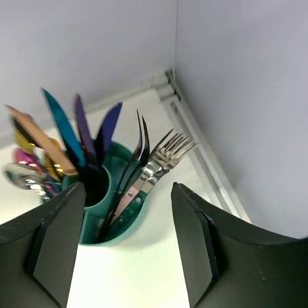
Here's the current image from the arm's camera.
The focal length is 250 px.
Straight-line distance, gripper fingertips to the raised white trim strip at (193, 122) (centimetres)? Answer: 37.4 centimeters.
